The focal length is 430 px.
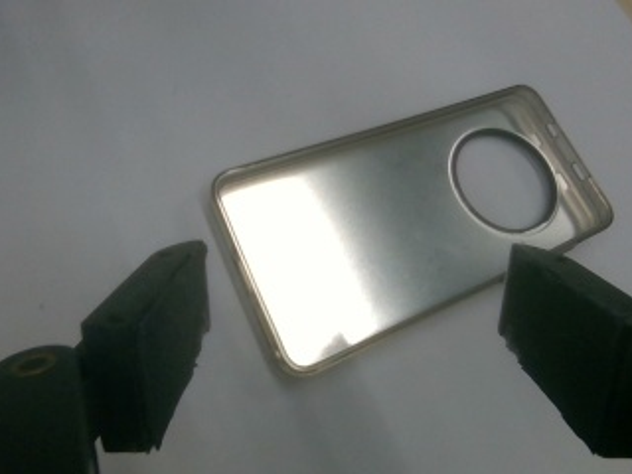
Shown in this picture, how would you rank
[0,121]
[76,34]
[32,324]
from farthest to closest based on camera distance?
1. [76,34]
2. [0,121]
3. [32,324]

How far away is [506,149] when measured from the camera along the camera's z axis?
21.1 cm

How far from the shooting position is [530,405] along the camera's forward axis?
0.544 ft

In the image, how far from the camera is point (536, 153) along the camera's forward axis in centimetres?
21.4

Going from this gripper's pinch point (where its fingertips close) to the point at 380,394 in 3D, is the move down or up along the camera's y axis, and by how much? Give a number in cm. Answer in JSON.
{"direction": "down", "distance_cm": 5.0}

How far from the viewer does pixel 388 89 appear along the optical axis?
0.21 metres

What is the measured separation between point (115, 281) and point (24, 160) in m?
0.06

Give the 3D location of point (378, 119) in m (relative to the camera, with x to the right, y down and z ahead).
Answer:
(0.029, -0.055, 0.200)

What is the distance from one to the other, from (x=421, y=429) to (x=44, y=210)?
15.4cm

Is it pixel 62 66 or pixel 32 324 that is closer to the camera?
pixel 32 324

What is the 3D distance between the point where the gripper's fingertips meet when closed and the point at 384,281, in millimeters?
61

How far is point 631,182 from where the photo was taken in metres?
0.22

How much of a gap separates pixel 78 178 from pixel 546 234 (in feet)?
0.65

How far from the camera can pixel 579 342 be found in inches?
2.92

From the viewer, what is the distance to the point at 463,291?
0.579 ft

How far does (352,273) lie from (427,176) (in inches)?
2.39

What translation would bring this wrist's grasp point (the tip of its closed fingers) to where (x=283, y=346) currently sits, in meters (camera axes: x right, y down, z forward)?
(-0.020, 0.032, 0.039)

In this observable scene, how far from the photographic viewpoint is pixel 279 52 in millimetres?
200

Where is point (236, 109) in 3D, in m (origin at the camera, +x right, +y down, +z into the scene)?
(-0.034, -0.054, 0.183)

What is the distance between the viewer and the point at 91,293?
0.472 feet

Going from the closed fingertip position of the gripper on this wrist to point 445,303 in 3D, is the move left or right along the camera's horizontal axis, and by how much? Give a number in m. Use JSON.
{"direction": "right", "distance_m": 0.043}

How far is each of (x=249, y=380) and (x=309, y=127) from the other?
10.8cm

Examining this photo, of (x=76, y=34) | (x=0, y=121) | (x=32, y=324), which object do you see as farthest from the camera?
(x=76, y=34)

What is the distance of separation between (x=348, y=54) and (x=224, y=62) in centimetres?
6.1

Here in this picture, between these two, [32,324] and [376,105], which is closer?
[32,324]

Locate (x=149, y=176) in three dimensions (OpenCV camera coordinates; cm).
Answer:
(-6.3, -2.3, 16.3)

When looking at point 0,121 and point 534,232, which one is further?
point 534,232
